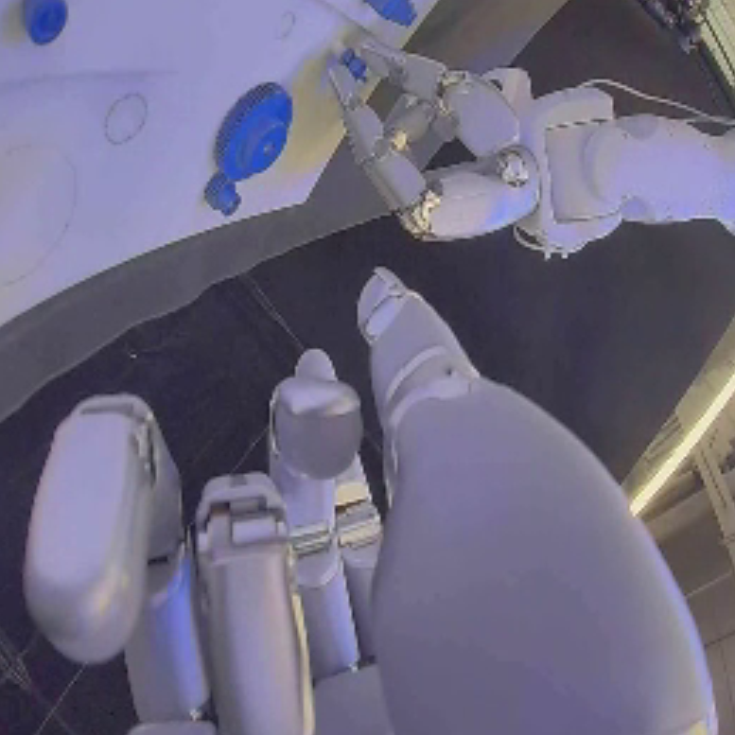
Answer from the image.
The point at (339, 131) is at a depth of 370 millimeters.
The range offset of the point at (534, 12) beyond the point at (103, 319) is 223 millimeters.
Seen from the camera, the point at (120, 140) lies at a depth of 168 millimeters.
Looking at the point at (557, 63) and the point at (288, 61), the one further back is the point at (557, 63).
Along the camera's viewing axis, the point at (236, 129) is 227 millimeters out.
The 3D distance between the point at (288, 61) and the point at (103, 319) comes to 194 millimeters.
